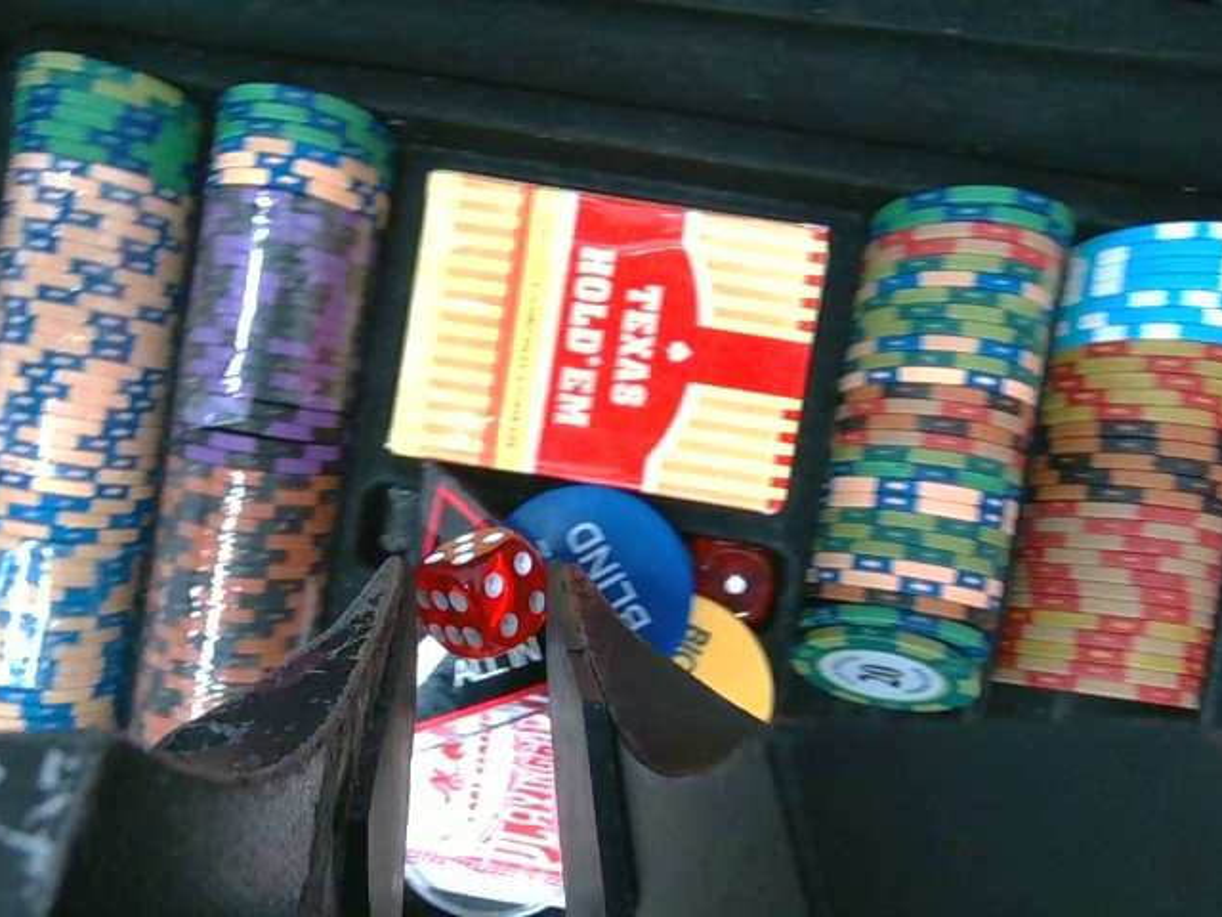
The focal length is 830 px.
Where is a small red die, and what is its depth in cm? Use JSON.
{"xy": [482, 574], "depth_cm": 14.1}
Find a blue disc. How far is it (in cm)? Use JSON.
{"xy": [589, 526], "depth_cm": 18.8}
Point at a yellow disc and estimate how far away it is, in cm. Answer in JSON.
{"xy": [718, 654], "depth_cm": 18.6}
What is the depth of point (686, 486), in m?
0.188
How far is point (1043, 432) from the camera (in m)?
0.183
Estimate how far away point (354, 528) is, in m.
0.196
